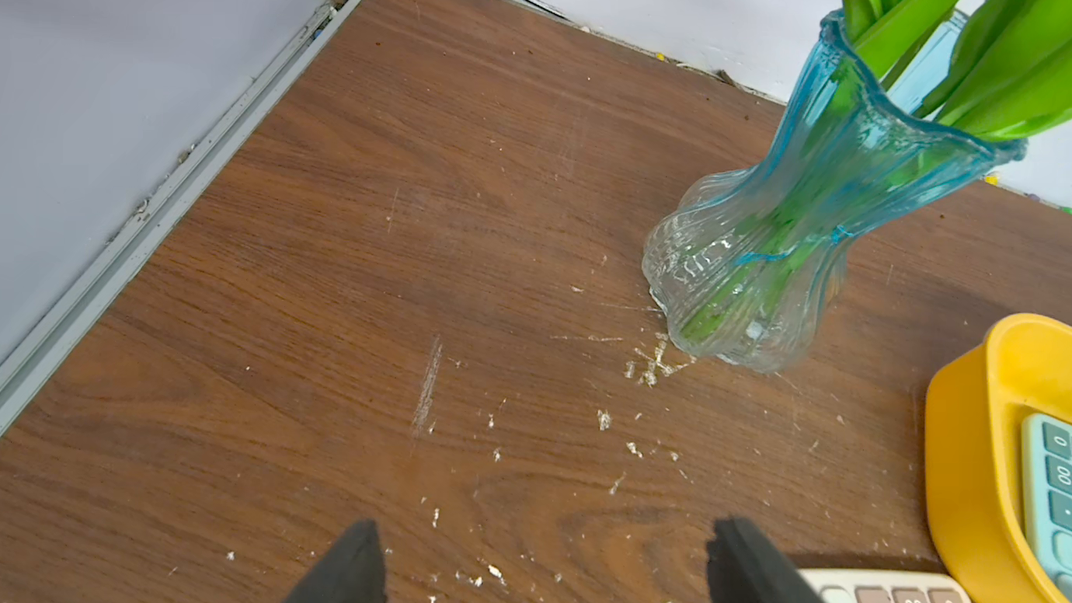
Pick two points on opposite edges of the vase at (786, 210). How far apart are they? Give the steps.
Physical span ≈ 18.3 cm
Opposite edges: (667, 319), (948, 64)
Span in the image = √((948 - 667)² + (319 - 64)²) = 379 px
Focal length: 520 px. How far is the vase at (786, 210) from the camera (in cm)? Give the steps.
Distance = focal length · physical span / span in the image = 520 · 18.3 / 379 = 25.1 cm
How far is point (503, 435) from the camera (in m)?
0.293
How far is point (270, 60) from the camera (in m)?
0.436
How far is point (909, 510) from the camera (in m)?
0.310
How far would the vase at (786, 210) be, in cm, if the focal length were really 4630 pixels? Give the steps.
Distance = focal length · physical span / span in the image = 4630 · 18.3 / 379 = 223.6 cm
